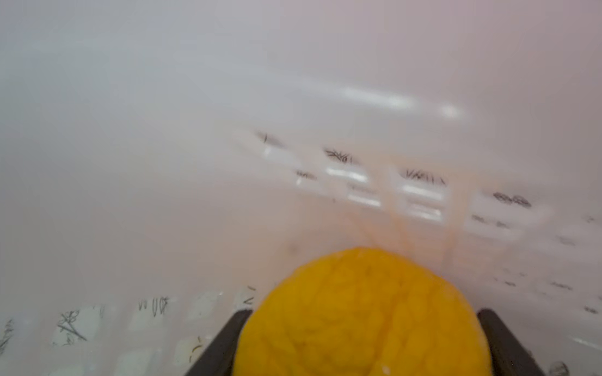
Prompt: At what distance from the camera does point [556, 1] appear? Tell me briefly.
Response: Roughly 0.111 meters.

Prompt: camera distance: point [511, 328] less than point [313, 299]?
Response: No

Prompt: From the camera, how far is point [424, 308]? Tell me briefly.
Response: It's about 0.075 meters away.

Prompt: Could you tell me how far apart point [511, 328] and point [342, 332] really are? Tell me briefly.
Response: Looks like 0.072 meters.

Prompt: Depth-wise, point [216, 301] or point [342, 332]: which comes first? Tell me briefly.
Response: Pretty sure it's point [342, 332].

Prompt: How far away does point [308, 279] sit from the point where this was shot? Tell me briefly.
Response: It's about 0.082 meters away.

